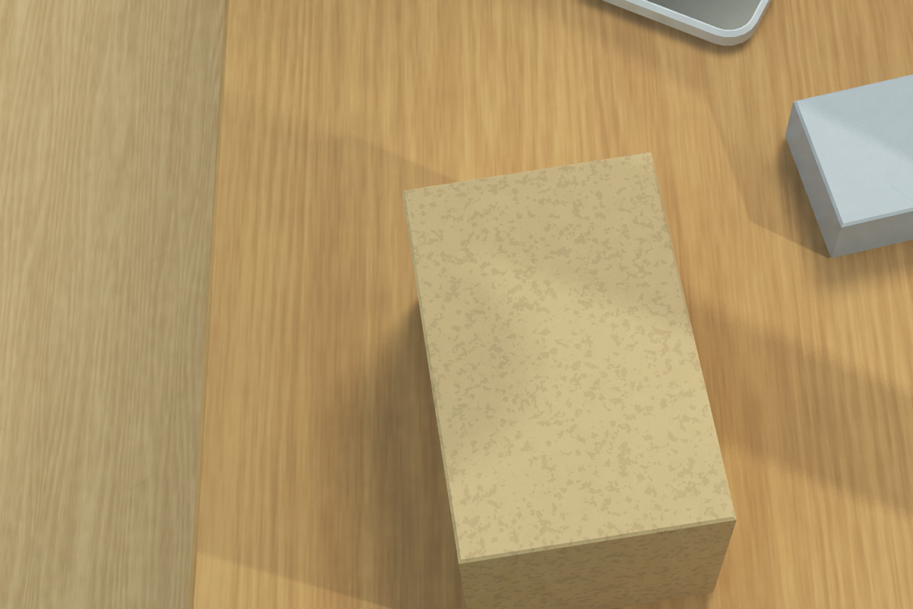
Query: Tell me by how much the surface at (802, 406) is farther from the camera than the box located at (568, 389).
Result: 2.7 inches
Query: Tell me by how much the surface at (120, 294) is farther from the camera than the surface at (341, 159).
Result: 27.2 inches
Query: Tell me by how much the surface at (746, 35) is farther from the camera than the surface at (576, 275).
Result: 4.2 inches
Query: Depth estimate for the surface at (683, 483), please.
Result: 16.6 inches
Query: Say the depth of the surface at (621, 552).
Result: 16.8 inches
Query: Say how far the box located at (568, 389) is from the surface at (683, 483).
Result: 1.5 inches
